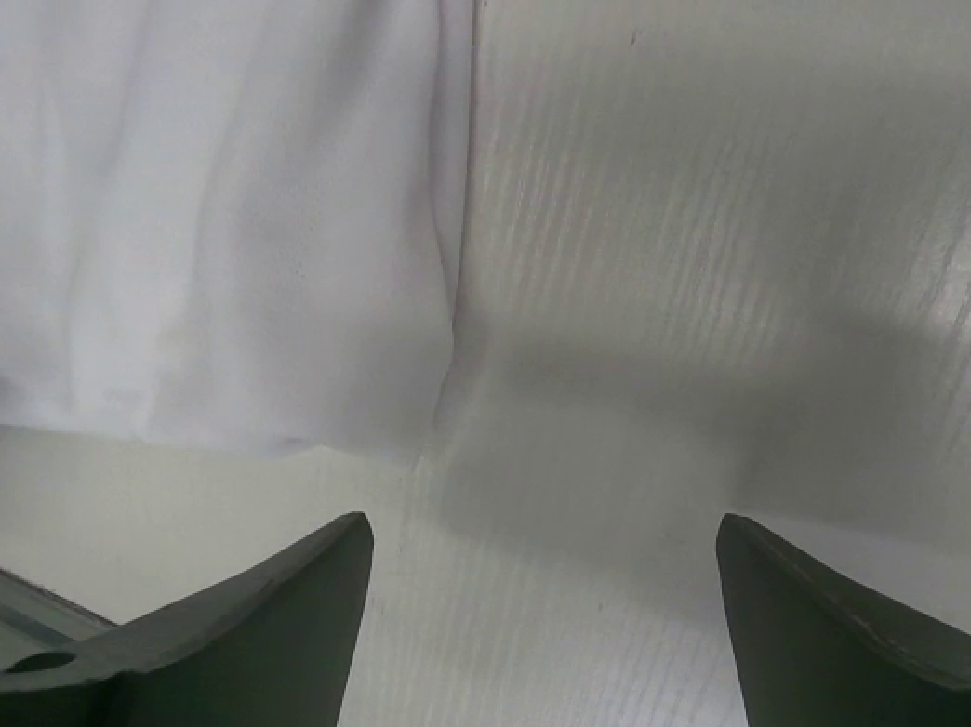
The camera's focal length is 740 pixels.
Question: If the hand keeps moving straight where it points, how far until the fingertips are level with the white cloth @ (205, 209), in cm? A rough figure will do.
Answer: about 8 cm

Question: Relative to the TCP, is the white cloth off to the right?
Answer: no

